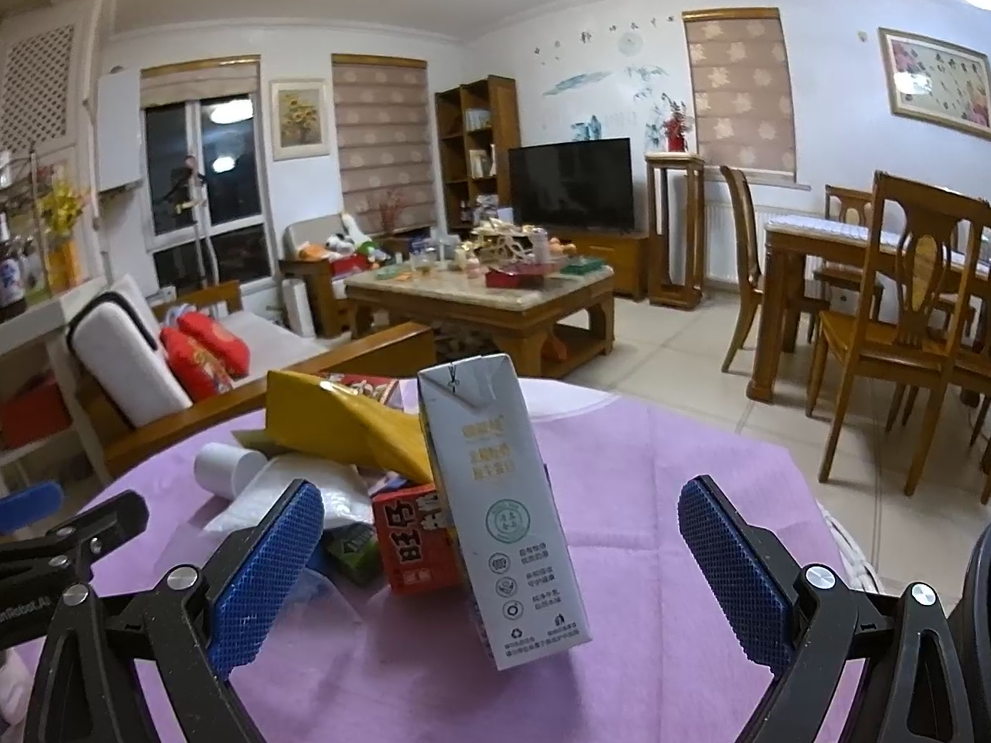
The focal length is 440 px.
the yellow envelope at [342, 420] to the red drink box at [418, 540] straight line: 9.1 centimeters
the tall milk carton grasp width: 3.6 centimeters
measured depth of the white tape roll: 24.8 centimeters
